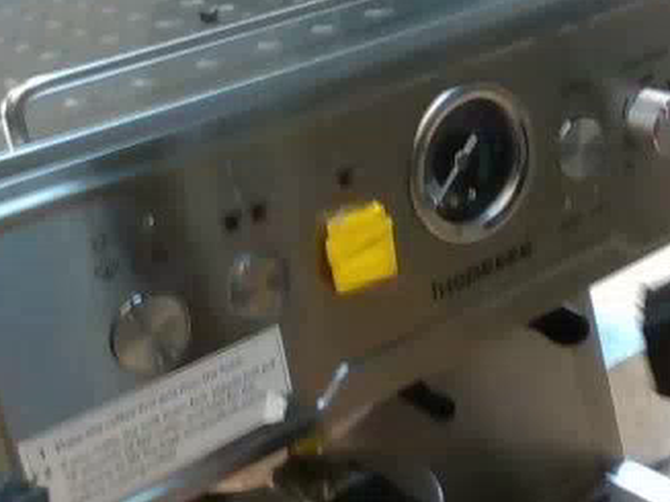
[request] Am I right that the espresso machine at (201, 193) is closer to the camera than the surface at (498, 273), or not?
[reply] yes
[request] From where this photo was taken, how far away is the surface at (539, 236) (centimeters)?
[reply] 36.8 cm from the camera.
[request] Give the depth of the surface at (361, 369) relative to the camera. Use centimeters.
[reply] That's 33.8 cm.
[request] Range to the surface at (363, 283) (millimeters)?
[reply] I'd estimate 329 mm.
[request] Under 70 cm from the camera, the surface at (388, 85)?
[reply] yes
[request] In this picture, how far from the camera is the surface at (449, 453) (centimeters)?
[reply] 51.7 cm, roughly.
